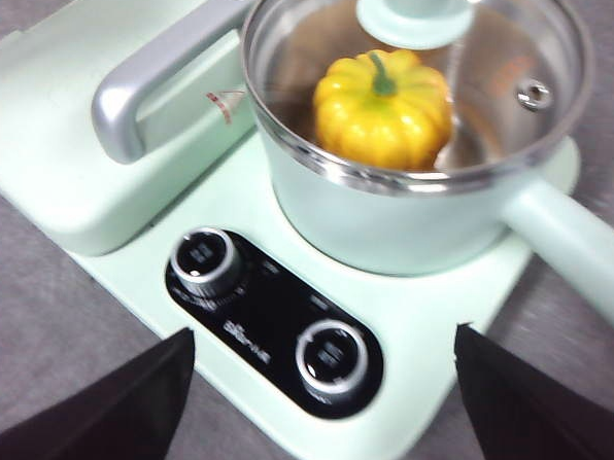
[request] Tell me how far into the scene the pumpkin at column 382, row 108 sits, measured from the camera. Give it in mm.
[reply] About 249 mm.
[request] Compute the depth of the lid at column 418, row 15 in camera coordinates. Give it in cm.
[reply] About 19.1 cm.
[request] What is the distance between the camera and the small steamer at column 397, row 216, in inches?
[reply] About 7.8 in.
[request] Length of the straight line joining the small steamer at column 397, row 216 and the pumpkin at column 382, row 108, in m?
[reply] About 0.078 m.
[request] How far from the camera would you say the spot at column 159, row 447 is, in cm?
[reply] About 10.4 cm.
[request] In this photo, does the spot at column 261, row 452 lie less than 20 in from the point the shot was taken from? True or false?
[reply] True.
